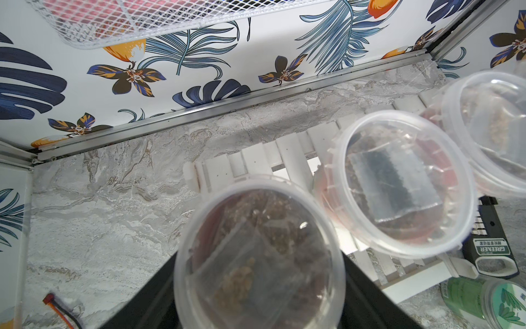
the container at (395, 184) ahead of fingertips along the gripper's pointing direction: 15 mm
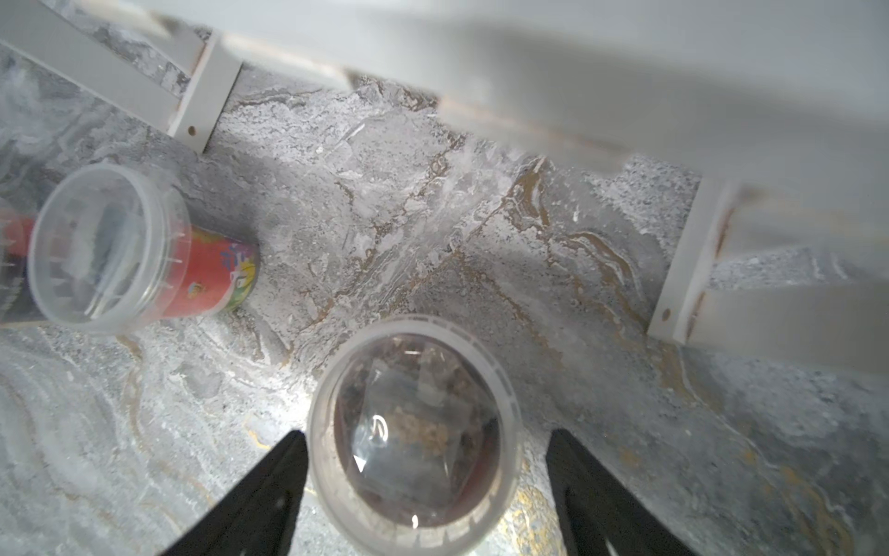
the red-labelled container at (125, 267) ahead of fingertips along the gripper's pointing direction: 53 mm
